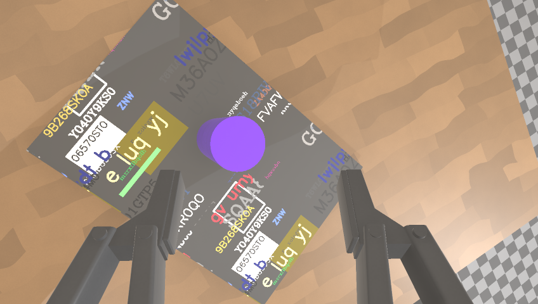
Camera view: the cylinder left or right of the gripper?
left
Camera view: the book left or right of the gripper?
left
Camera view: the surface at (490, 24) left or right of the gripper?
right
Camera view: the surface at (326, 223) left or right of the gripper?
right
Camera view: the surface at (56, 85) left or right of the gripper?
left
